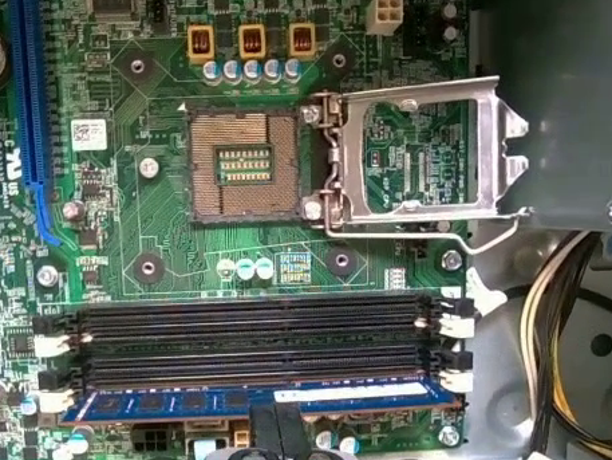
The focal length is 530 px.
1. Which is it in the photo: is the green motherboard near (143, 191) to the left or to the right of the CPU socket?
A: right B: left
B
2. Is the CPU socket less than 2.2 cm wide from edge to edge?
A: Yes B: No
B
